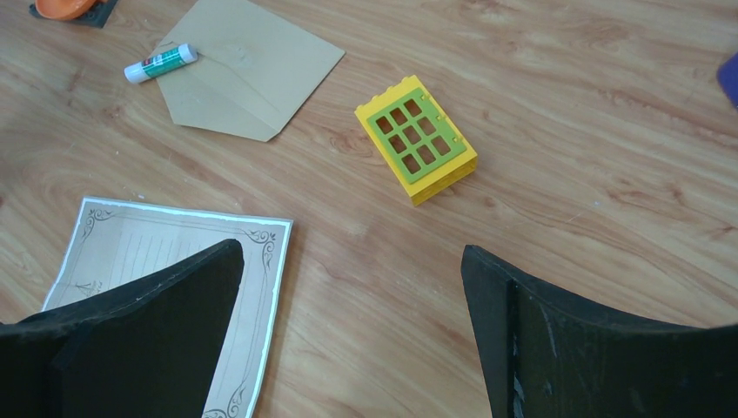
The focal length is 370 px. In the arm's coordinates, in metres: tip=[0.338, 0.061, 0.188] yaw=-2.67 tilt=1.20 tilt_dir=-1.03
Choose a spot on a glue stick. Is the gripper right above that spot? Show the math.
Glue stick: at (177, 57)
Going straight down, the gripper lands at: (397, 292)
Offset right in the picture ≈ -0.241 m
Offset up in the picture ≈ 0.263 m
Picture right, in the arm's axes = (cos(yaw), sin(yaw)) = (cos(-2.67), sin(-2.67)) = (-0.891, -0.454)
Picture up, in the arm's axes = (-sin(yaw), cos(yaw)) = (0.454, -0.891)
Move = offset right * picture right + offset up * picture up = -0.241 * (-0.891, -0.454) + 0.263 * (0.454, -0.891) = (0.334, -0.125) m
Target = tip + move = (0.338, 0.061) + (0.334, -0.125) = (0.672, -0.064) m
Distance to move = sqrt(0.334^2 + (-0.125)^2) = 0.357 m
Lined up (within 0.02 m)? 0.357 >= 0.02, so no
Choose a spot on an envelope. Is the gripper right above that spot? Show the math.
Envelope: at (237, 93)
Going straight down, the gripper lands at: (397, 292)
Offset right in the picture ≈ -0.169 m
Offset up in the picture ≈ 0.214 m
Picture right, in the arm's axes = (cos(yaw), sin(yaw)) = (cos(-2.67), sin(-2.67)) = (-0.891, -0.454)
Picture up, in the arm's axes = (-sin(yaw), cos(yaw)) = (0.454, -0.891)
Move = offset right * picture right + offset up * picture up = -0.169 * (-0.891, -0.454) + 0.214 * (0.454, -0.891) = (0.248, -0.114) m
Target = tip + move = (0.338, 0.061) + (0.248, -0.114) = (0.586, -0.053) m
Distance to move = sqrt(0.248^2 + (-0.114)^2) = 0.273 m
Lined up (within 0.02 m)? 0.273 >= 0.02, so no
